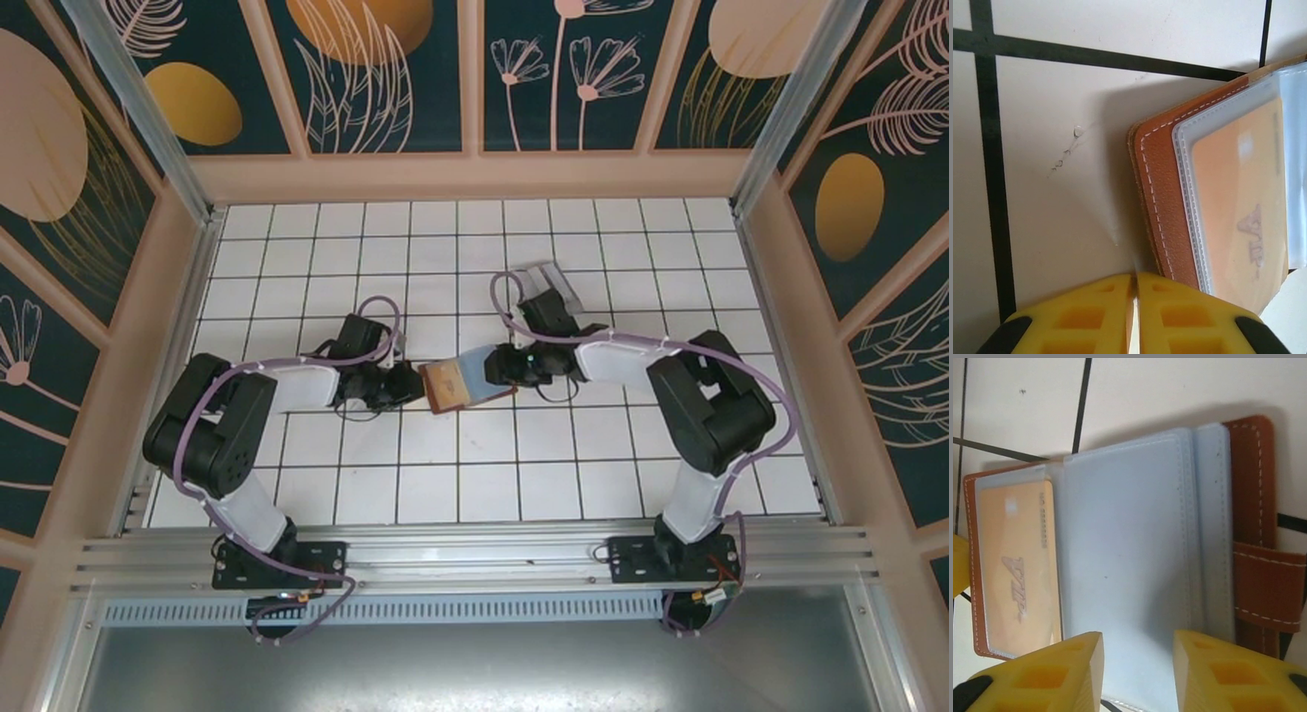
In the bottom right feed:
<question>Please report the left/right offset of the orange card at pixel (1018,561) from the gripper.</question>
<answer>5.7cm to the left</answer>
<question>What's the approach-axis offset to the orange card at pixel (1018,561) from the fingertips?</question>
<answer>5.1cm</answer>
